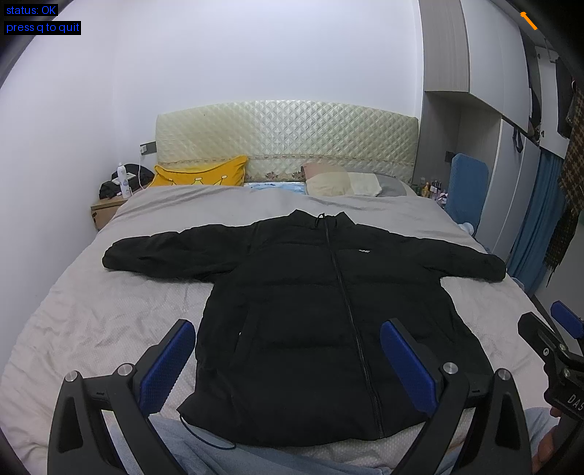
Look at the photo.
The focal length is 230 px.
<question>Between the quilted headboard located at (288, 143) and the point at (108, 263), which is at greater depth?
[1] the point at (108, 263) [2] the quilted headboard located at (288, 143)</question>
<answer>[2]</answer>
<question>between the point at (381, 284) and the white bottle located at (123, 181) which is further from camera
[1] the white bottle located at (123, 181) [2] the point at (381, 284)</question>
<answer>[1]</answer>
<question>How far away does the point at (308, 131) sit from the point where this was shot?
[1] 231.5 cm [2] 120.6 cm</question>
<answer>[2]</answer>
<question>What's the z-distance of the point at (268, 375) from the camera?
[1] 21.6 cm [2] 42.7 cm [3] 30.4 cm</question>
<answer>[3]</answer>
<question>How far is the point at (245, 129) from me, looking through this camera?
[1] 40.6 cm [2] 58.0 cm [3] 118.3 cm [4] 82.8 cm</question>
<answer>[3]</answer>
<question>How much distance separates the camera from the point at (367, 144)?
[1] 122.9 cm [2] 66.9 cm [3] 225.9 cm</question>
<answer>[1]</answer>
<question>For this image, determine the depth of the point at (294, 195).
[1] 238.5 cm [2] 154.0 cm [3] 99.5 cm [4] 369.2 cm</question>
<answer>[3]</answer>
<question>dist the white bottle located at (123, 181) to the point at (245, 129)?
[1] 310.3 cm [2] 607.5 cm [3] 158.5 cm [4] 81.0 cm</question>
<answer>[4]</answer>
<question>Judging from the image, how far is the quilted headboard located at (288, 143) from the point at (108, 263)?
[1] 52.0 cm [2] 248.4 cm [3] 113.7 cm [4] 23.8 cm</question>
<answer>[3]</answer>
